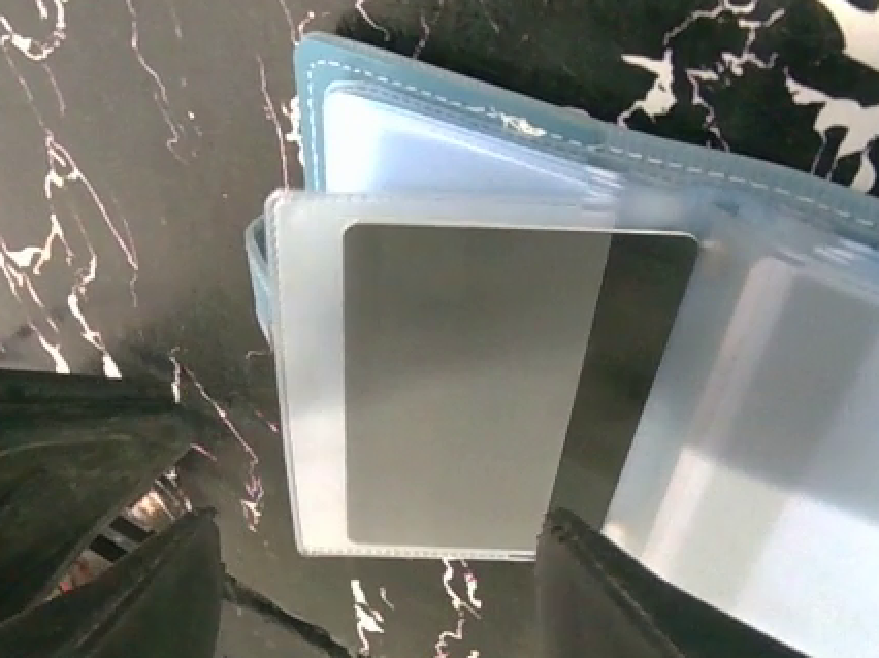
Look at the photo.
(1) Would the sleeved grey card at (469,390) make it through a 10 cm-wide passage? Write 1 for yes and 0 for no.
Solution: 1
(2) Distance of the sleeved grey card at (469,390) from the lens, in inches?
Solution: It's about 6.3 in away.
